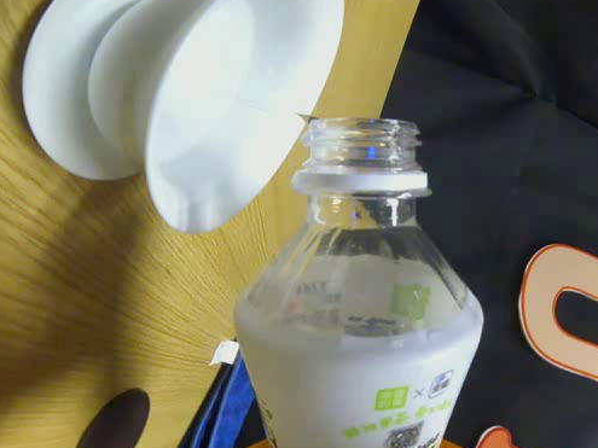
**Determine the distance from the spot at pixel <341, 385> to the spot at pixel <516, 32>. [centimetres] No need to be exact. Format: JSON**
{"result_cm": 81}

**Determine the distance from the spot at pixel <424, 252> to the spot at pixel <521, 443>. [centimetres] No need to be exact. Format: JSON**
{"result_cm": 53}

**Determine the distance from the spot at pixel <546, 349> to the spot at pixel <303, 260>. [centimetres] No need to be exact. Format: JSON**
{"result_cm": 57}

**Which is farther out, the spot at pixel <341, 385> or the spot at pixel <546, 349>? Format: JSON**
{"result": "spot at pixel <546, 349>"}

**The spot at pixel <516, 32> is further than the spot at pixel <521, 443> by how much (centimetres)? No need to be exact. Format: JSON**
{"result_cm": 20}

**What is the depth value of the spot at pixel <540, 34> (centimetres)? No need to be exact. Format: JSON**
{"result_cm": 57}

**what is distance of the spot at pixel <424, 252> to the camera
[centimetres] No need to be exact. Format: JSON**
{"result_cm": 8}

